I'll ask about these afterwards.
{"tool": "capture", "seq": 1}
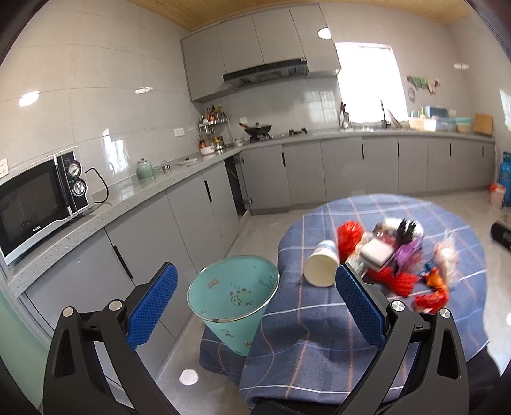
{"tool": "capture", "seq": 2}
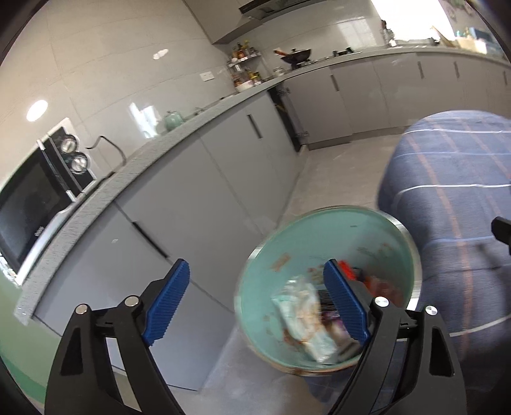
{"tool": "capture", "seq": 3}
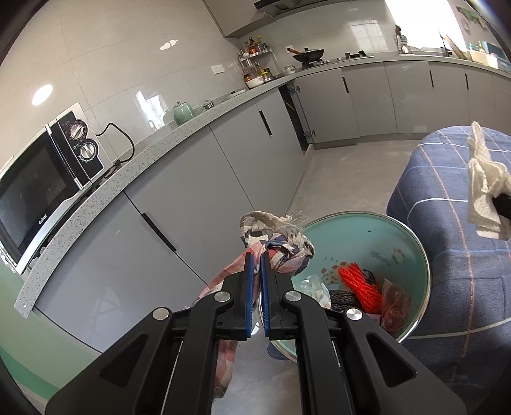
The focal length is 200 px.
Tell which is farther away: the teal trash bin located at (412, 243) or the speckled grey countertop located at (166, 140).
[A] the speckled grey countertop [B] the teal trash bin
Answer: A
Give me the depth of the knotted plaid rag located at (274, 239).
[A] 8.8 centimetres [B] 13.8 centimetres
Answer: B
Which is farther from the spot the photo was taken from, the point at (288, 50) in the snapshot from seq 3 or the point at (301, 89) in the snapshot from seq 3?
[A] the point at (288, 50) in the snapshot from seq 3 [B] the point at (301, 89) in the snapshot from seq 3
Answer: B
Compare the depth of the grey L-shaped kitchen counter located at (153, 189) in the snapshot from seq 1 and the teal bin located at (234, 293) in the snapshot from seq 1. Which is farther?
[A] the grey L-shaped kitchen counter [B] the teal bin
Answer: A
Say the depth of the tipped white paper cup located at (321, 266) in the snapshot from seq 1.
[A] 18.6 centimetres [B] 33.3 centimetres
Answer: B
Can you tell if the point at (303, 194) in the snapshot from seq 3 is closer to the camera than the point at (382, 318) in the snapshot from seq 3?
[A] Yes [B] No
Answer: B
